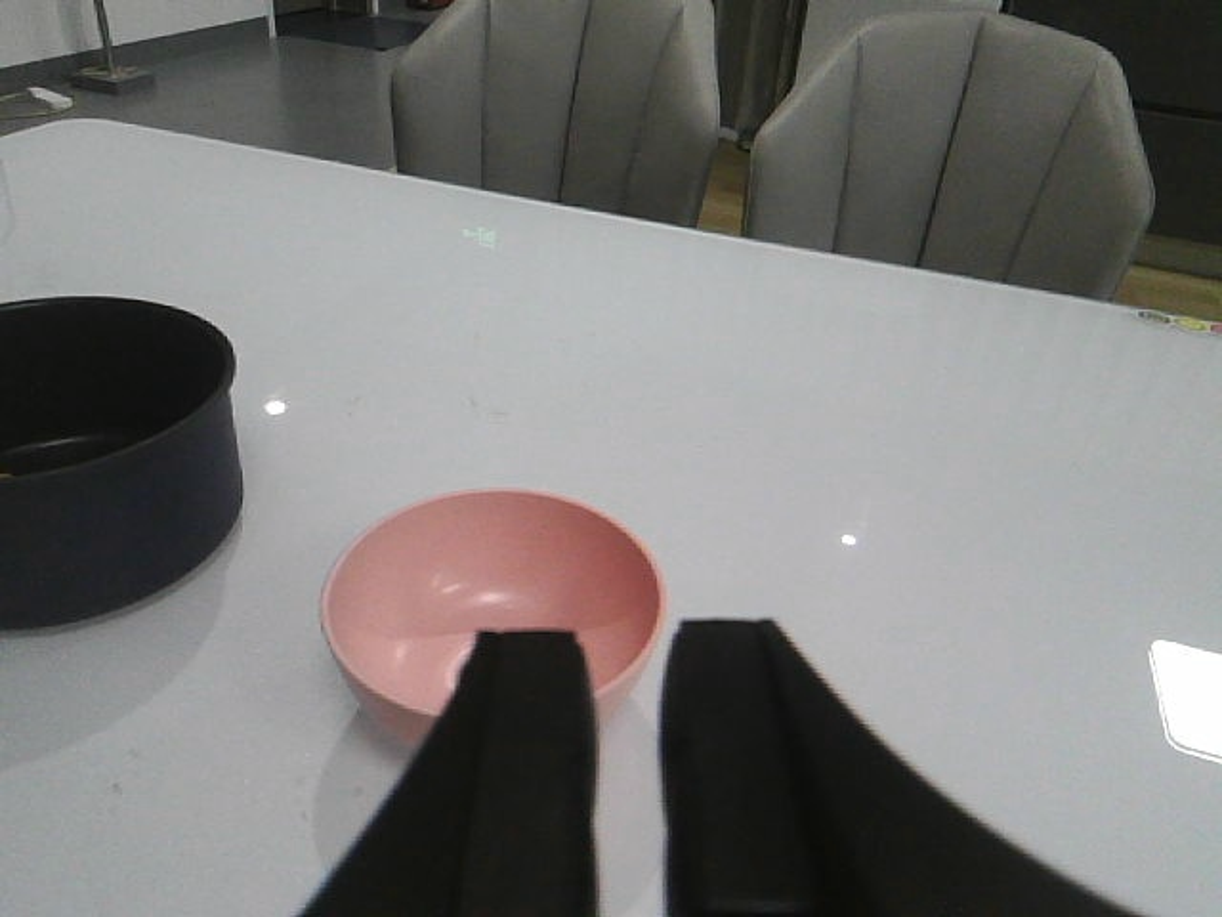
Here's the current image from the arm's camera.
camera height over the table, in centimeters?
31.7 centimeters

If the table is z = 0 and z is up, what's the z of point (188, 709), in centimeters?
0.0 centimeters

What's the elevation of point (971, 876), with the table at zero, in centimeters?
25.9 centimeters

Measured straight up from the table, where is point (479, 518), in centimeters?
4.9 centimeters

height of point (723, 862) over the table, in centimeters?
24.9 centimeters

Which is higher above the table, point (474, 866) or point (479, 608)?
Point (474, 866)

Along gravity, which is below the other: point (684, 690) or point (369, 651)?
Point (369, 651)

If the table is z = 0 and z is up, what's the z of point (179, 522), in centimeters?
3.5 centimeters

